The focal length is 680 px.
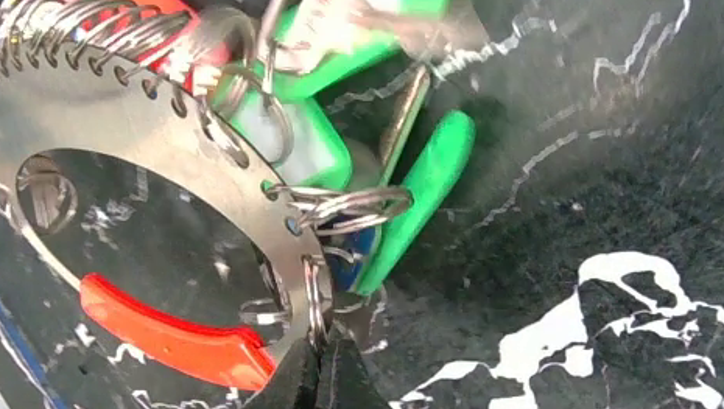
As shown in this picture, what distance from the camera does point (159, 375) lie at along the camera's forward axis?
0.255 metres

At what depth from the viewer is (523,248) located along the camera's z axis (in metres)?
0.148

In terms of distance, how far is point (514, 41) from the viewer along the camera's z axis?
0.448 feet

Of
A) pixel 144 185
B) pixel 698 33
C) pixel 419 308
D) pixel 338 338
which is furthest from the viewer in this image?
pixel 144 185

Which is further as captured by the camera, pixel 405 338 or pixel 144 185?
pixel 144 185

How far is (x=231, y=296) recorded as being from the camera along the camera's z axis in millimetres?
212

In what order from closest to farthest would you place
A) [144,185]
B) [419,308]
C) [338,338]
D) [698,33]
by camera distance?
[698,33]
[338,338]
[419,308]
[144,185]

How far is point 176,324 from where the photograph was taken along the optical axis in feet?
0.587

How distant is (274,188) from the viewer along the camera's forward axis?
132mm

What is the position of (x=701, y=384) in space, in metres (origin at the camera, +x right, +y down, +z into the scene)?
(0.069, 0.037, 0.134)

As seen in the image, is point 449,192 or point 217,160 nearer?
point 217,160

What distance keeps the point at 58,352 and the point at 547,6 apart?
267 millimetres

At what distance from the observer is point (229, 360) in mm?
166

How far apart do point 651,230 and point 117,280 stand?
19.2 cm

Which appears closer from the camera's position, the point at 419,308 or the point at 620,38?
the point at 620,38

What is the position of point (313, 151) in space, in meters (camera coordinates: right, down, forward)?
(-0.010, -0.011, 0.141)

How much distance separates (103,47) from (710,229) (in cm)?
12.3

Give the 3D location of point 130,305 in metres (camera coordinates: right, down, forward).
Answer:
(-0.066, 0.029, 0.189)

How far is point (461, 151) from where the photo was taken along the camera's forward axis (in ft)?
0.467

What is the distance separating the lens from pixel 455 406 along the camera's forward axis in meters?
0.173

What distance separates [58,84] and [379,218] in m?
0.074

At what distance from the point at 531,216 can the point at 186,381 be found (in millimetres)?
155
